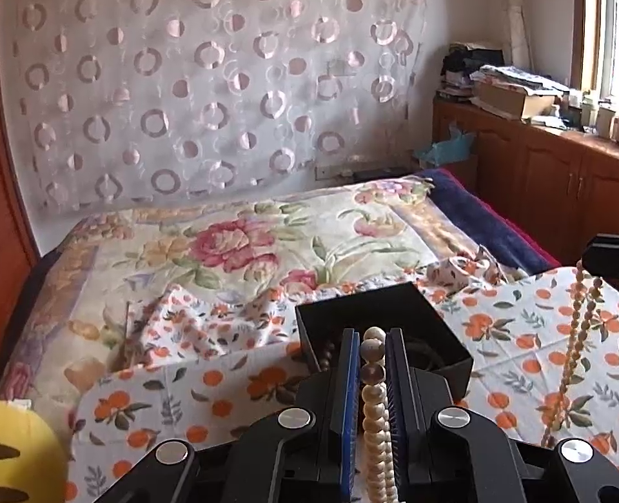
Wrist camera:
Which is nearer in depth, the point at <544, 491> or the point at <426, 96>?
the point at <544, 491>
Depth to the point at <289, 180>, please. Use feet.
7.3 ft
Let me check the distance from the point at <352, 69> to the point at <544, 491>. Use feet.
7.2 ft
Which is at a greater distance from the camera, the point at <216, 255> or the point at <300, 161>?
the point at <300, 161>
Where along the depth axis is the point at <352, 69>, counting from the camera? Use feet.
6.5 ft
How far away from the viewer does the point at <382, 202> sit? Use feet.
4.5 ft
